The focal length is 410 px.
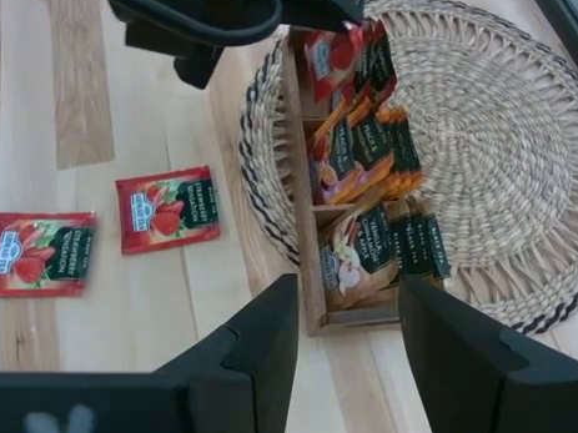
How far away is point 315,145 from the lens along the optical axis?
30.7 centimetres

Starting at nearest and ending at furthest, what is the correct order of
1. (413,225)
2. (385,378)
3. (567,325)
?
(413,225) → (385,378) → (567,325)

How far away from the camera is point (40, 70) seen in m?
0.381

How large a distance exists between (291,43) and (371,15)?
14.6 centimetres

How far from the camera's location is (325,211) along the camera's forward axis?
0.281 metres

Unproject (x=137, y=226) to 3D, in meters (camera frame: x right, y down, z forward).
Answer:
(-0.118, 0.008, 0.324)

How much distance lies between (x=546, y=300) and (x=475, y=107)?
7.55 inches

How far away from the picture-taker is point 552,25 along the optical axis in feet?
1.468

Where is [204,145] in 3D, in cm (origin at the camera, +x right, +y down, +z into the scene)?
(-7.4, -6.3, 36.1)

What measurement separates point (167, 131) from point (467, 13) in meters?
0.353

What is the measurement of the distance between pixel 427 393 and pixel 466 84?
389 mm

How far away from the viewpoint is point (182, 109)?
1.227 feet

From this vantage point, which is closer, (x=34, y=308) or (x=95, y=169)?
(x=34, y=308)

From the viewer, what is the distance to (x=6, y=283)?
302 millimetres

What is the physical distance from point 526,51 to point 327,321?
0.384 metres

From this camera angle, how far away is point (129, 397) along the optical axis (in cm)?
3.6

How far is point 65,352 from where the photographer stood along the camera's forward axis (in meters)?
0.288

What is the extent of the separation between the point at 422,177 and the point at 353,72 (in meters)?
0.099

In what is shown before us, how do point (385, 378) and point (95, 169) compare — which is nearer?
point (385, 378)

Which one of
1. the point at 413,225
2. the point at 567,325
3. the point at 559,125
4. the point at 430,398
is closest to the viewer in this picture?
the point at 430,398

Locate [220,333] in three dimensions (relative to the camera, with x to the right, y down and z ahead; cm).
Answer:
(-1.2, 2.1, 7.2)

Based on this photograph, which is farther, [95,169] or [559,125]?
[559,125]

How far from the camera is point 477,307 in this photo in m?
0.313
